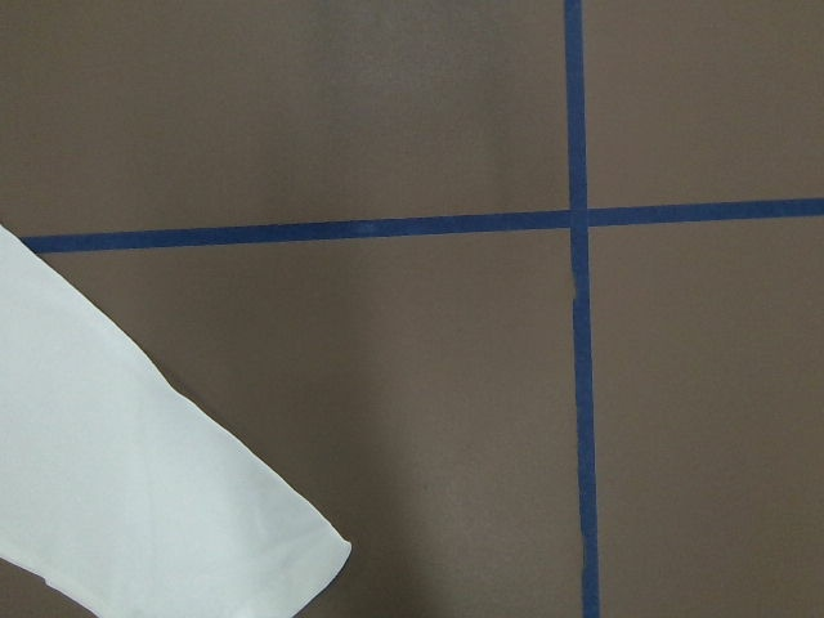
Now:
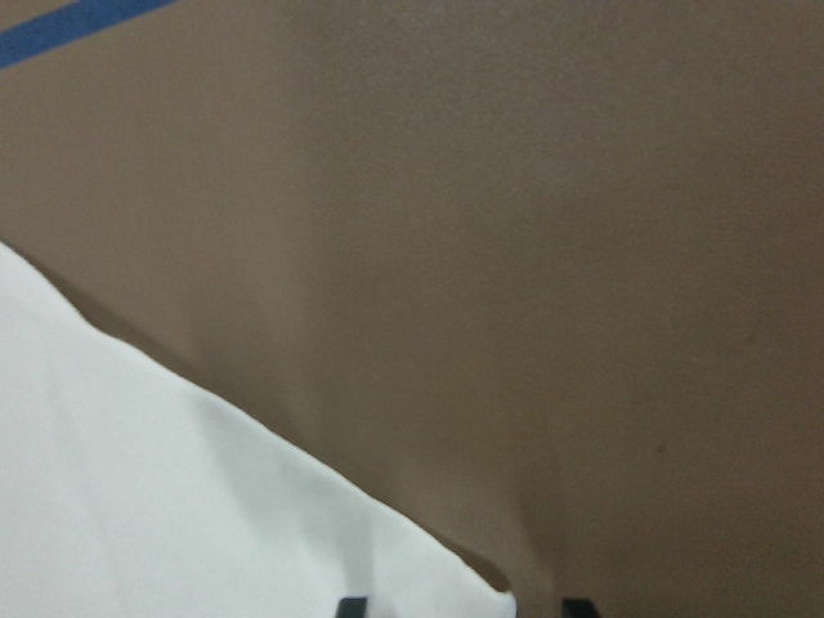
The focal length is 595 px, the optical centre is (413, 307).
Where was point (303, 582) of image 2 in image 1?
[251, 527]
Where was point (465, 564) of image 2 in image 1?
[332, 527]
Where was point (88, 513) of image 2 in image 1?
[140, 478]
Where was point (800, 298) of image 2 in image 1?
[491, 432]
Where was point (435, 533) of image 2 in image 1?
[320, 511]
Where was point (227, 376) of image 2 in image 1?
[233, 421]
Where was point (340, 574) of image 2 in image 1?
[271, 525]
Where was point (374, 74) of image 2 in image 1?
[333, 298]
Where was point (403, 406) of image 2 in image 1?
[317, 449]
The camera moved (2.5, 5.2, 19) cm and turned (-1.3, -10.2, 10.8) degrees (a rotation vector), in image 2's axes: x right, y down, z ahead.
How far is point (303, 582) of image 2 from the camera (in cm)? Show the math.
Match in image 1: (251, 527)
Lens distortion: small
With the camera's turn undone = (251, 527) rotated by (1.3, 10.2, -10.8) degrees = (402, 522)
Parallax in x = 402 - 303 = 99 px
Pixels from centre = 402 - 413 = -11 px
Depth = (focal length · move right - pixels from centre · move ahead) / parallax = (595 · 2.5 - (-11) · 19) / 99 = (1487.5 - (-209)) / 99 = 1696.5 / 99 = 17.1 cm
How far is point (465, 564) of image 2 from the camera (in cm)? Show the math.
Match in image 1: (332, 527)
Lens distortion: small
With the camera's turn undone = (332, 527) rotated by (1.3, 10.2, -10.8) degrees = (479, 513)
Parallax in y = 513 - 564 = -51 px
Pixels from centre = 513 - 307 = 206 px
Depth = (focal length · move down - pixels from centre · move ahead) / parallax = (595 · 5.2 - 206 · 19) / (-51) = (3094 - 3914) / (-51) = -820 / (-51) = 16.1 cm
